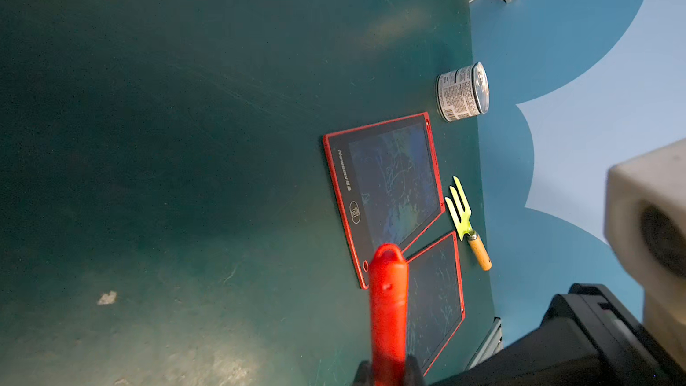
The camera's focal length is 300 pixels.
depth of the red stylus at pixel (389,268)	7.5 centimeters
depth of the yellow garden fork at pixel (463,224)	51.8 centimeters
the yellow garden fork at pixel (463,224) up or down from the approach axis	Down
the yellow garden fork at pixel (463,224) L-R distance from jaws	Right: 13.5 centimeters
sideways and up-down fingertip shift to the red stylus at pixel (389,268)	Right: 0.1 centimeters, then up: 3.9 centimeters
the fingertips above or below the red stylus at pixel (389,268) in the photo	Below
